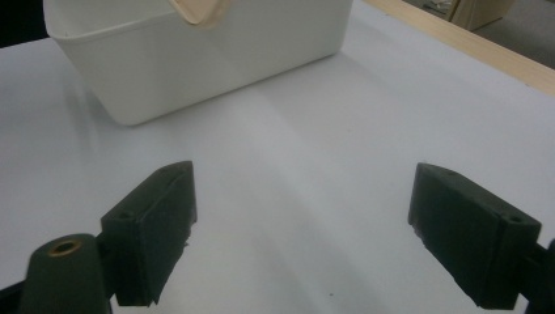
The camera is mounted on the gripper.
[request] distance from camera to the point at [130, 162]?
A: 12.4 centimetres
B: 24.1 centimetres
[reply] B: 24.1 centimetres
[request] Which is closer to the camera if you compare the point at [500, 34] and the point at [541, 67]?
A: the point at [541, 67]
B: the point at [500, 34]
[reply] A: the point at [541, 67]
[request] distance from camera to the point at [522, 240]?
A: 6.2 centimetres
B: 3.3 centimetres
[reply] A: 6.2 centimetres
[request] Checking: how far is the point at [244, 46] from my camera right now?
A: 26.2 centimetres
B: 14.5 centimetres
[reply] A: 26.2 centimetres
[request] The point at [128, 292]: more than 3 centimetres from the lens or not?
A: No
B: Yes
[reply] B: Yes
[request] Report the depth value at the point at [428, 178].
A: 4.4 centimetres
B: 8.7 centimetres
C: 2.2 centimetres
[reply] B: 8.7 centimetres
